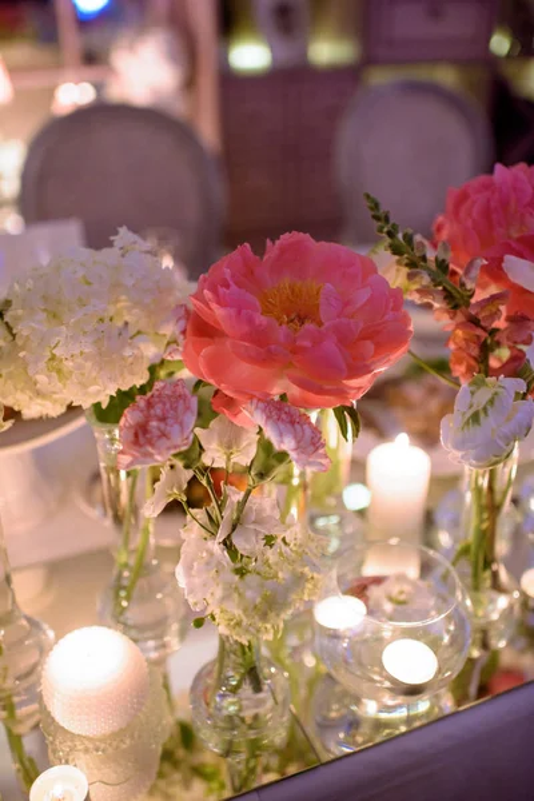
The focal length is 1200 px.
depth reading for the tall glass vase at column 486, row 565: 848 millimetres.
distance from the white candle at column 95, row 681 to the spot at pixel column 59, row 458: 314 millimetres.
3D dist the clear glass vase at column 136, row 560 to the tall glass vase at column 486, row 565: 245 millimetres.
